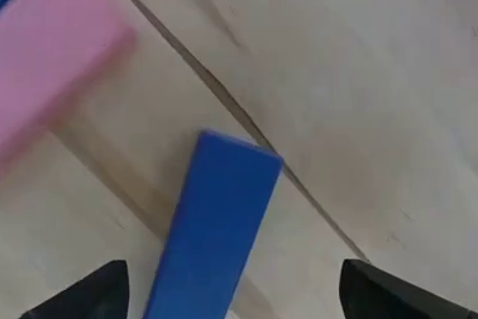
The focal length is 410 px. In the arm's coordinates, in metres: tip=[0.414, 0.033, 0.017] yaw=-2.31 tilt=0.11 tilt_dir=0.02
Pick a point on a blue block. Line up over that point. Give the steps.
Blue block: at (208, 251)
Where the gripper would land: (243, 261)
Error right in the image ~ -0.010 m
Error up in the image ~ 0.003 m
Image right, in the arm's axes = (cos(yaw), sin(yaw)) = (cos(-2.31), sin(-2.31)) = (-0.674, -0.739)
Image up, in the arm's axes = (-sin(yaw), cos(yaw)) = (0.739, -0.674)
Move = error right * image right + error up * image up = -0.010 * (-0.674, -0.739) + 0.003 * (0.739, -0.674) = (0.009, 0.005) m
New position = tip + move = (0.414, 0.033) + (0.009, 0.005) = (0.423, 0.038) m
Distance to move = sqrt(0.009**2 + 0.005**2) = 0.010 m
Lined up already (within 0.02 m)? 0.010 < 0.02, so yes
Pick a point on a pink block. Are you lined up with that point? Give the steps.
Pink block: at (5, 100)
Where the gripper would land: (243, 261)
Error right in the image ~ -0.065 m
Error up in the image ~ 0.046 m
Image right, in the arm's axes = (cos(yaw), sin(yaw)) = (cos(-2.31), sin(-2.31)) = (-0.674, -0.739)
Image up, in the arm's axes = (-sin(yaw), cos(yaw)) = (0.739, -0.674)
Move = error right * image right + error up * image up = -0.065 * (-0.674, -0.739) + 0.046 * (0.739, -0.674) = (0.078, 0.017) m
New position = tip + move = (0.414, 0.033) + (0.078, 0.017) = (0.492, 0.050) m
Distance to move = sqrt(0.078**2 + 0.017**2) = 0.080 m
Lined up (within 0.02 m)? 0.080 >= 0.02, so no
